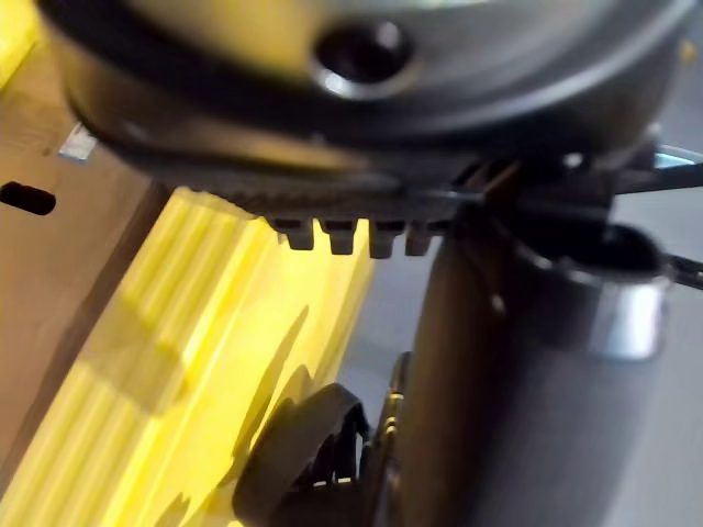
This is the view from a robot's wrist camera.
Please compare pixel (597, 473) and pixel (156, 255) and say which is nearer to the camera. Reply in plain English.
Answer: Pixel (597, 473) is closer to the camera.
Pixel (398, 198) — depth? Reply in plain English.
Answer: Estimated at 6.2 cm.
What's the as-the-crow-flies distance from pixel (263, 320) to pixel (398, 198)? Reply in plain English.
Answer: Best guess: 14.9 cm.
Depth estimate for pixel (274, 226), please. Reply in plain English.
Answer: 11.1 cm.
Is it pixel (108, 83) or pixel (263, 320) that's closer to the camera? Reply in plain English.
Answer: Pixel (108, 83) is closer to the camera.
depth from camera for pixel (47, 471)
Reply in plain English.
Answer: I'd say 13.6 cm.
